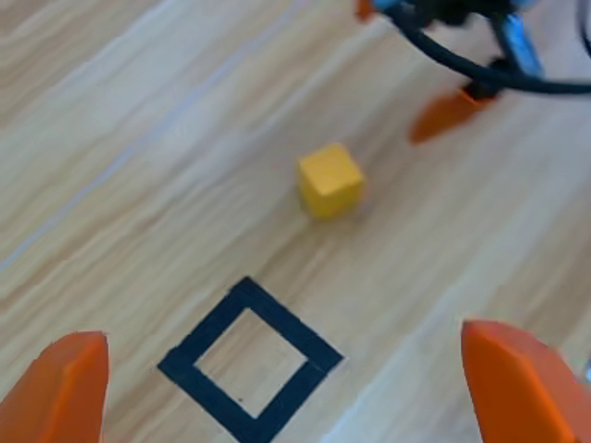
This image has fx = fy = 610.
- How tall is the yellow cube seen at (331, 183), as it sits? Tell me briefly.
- It stands 4.0 centimetres high.
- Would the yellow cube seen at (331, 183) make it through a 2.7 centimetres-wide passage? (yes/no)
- no
